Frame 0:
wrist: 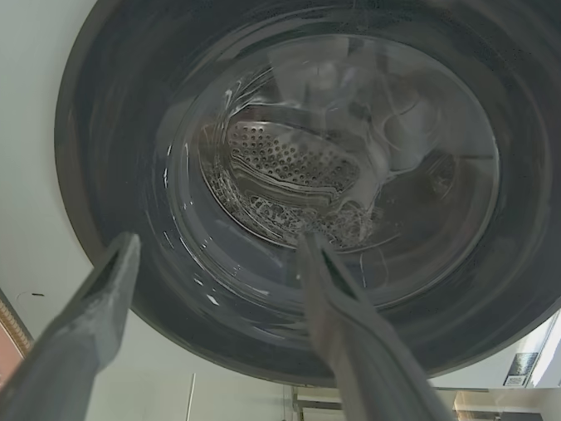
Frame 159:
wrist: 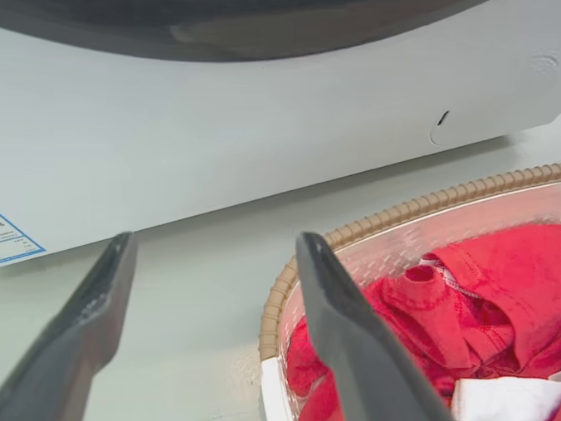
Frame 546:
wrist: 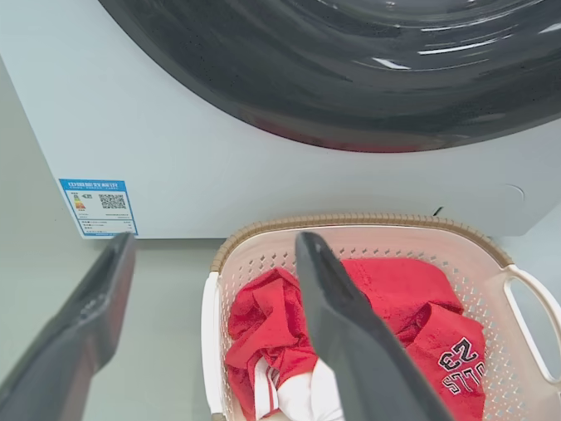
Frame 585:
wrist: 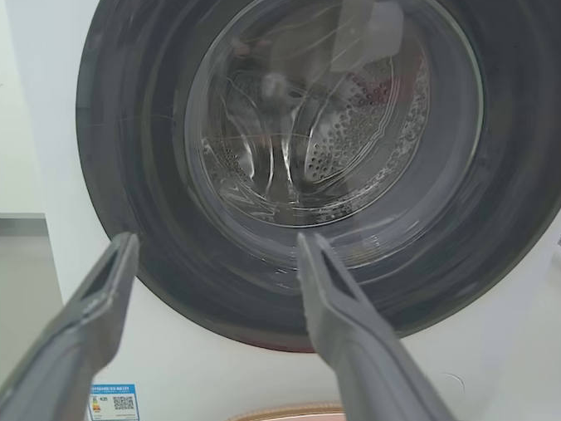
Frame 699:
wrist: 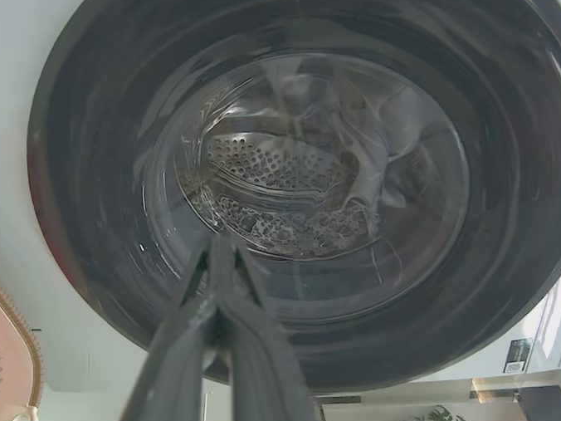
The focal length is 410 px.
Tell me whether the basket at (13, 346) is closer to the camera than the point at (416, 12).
No.

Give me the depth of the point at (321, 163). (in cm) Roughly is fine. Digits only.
40

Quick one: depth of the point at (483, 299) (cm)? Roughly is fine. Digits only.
41

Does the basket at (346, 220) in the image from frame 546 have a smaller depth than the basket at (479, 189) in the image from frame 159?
No.

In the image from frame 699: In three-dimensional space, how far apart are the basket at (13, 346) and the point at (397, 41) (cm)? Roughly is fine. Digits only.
48

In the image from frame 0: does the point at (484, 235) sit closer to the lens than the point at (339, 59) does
No.

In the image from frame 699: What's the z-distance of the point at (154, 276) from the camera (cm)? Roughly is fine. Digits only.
42

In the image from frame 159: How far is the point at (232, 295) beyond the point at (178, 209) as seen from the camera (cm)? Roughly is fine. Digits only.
8

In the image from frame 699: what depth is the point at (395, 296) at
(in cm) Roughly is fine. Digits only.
44

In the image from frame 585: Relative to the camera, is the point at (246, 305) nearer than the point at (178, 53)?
No.

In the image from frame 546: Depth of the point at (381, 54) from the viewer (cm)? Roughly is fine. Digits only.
31

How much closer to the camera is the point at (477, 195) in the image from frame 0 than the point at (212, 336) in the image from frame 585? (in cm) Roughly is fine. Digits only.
11

